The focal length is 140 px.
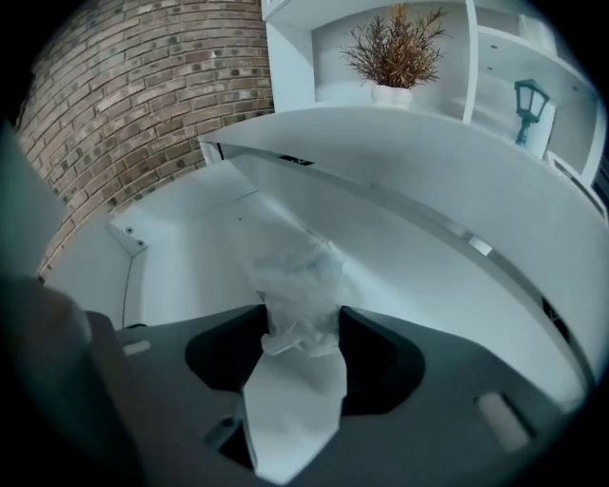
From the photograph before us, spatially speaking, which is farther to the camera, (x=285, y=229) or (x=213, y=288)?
(x=285, y=229)

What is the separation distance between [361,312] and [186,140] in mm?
854

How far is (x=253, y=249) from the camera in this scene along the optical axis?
0.560 ft

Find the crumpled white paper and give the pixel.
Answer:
(299, 281)

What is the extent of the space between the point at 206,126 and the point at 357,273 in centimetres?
83.8

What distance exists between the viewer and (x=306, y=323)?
0.289 feet

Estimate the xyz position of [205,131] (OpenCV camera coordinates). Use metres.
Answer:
(-0.471, -0.508, 0.499)

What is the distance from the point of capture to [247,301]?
0.127m

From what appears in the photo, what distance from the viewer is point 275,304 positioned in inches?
3.74

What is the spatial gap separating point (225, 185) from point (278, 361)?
275 millimetres

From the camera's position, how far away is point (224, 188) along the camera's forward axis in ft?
0.778

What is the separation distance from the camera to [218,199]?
23.8cm

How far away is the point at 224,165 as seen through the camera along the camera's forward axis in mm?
221

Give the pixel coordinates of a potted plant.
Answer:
(394, 48)

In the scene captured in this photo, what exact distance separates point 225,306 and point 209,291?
0.099 feet

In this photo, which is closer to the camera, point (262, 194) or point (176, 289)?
point (176, 289)

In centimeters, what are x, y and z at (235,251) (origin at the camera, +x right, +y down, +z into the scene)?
(-8.8, 1.5, 17.1)

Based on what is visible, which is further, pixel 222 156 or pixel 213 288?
pixel 222 156

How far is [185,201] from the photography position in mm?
202
